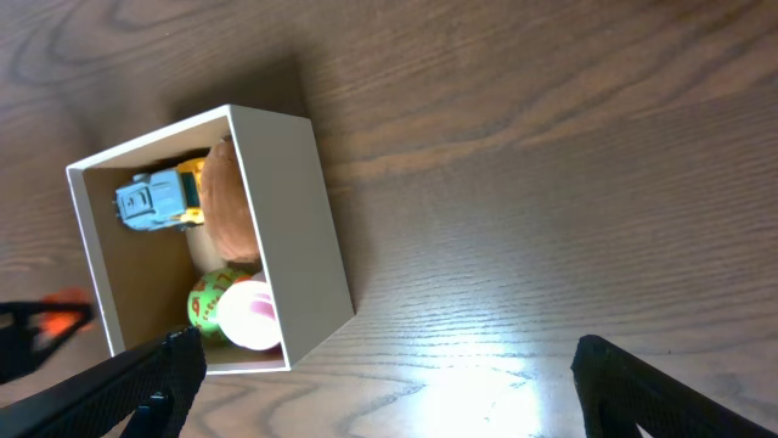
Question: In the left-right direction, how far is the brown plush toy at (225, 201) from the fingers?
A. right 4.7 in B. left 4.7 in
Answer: B.

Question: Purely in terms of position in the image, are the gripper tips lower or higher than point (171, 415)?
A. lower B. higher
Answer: B.

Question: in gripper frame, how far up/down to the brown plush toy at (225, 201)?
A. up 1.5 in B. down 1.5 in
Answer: B.

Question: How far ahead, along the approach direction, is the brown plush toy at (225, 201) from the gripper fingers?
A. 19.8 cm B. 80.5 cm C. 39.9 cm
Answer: A.

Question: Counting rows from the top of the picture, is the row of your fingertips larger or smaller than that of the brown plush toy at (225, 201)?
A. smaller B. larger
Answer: B.

